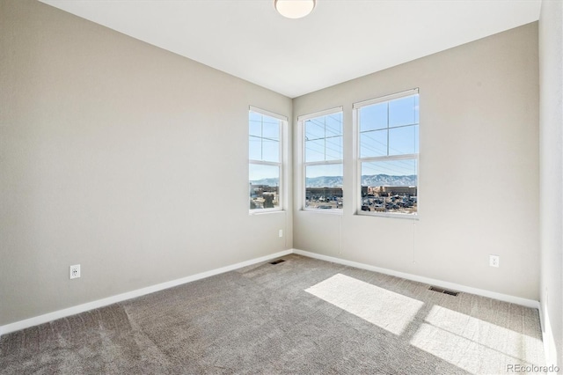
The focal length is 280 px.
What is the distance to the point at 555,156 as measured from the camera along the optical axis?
4.65 feet

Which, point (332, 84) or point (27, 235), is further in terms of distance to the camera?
point (332, 84)

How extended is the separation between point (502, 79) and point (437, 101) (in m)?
0.59

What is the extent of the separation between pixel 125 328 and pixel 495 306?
3.29 m

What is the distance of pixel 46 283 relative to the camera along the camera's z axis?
7.70 feet

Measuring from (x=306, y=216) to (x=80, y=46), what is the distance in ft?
11.4

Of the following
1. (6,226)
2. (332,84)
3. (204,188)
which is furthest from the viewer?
(332,84)

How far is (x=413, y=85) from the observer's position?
334cm

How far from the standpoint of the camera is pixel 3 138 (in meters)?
2.14

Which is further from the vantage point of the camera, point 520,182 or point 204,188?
point 204,188

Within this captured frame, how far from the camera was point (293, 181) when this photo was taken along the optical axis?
4.71 metres

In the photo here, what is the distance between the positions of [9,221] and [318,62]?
3381mm

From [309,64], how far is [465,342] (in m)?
3.18

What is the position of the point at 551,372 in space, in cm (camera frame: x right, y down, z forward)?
(145, 99, 149)

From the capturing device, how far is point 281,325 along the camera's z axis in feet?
7.53

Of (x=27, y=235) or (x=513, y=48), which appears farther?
(x=513, y=48)

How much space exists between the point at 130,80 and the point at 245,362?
2.79 meters

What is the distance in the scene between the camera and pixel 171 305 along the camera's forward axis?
8.77 feet

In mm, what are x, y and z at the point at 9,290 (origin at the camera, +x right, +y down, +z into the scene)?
(-2142, 813, 2178)

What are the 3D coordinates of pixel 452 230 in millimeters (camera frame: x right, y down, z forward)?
(1889, 471, 3057)

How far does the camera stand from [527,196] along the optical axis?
260 centimetres

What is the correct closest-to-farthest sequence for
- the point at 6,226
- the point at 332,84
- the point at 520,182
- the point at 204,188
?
the point at 6,226 → the point at 520,182 → the point at 204,188 → the point at 332,84

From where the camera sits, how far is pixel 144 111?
2.93 m
